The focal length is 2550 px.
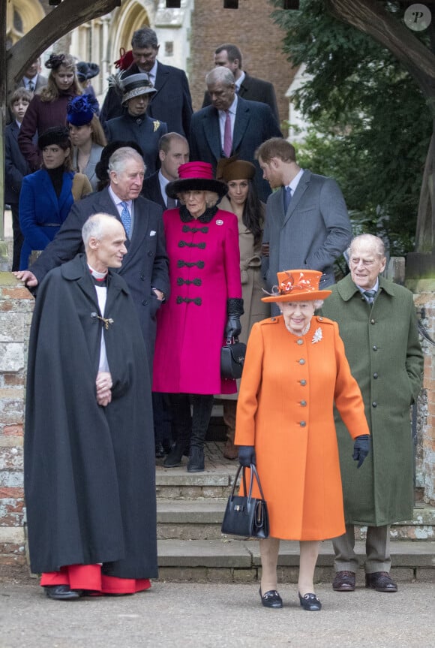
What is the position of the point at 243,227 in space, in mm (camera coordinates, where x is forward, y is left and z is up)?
(16969, -172, 640)

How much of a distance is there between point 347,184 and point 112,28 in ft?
140

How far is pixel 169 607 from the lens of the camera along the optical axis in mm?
12203

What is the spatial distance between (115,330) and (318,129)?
1099 inches

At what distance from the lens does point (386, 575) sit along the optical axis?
13.4 metres

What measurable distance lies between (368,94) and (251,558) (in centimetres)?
1228

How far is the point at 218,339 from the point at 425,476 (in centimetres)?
156

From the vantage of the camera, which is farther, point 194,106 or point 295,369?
point 194,106

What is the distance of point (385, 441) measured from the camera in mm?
13305

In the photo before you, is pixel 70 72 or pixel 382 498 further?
pixel 70 72

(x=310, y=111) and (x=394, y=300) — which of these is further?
(x=310, y=111)

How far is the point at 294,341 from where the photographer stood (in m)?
12.2

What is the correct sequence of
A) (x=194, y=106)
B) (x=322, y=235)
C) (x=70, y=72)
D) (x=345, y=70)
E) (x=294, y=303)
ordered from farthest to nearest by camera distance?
(x=194, y=106)
(x=345, y=70)
(x=70, y=72)
(x=322, y=235)
(x=294, y=303)

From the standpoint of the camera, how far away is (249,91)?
2011 cm

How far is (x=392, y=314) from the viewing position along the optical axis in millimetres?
13437

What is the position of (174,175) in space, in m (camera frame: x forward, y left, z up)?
(17.25, 0.29, 1.01)

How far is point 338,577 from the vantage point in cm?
1329

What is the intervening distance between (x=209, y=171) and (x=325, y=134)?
2553 cm

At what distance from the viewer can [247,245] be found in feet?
55.7

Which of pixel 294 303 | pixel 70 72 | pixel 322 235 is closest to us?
pixel 294 303

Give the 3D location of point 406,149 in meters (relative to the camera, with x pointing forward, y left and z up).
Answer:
(24.58, -1.82, 1.69)

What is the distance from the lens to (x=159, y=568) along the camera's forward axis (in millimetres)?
13961

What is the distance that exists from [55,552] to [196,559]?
1805mm
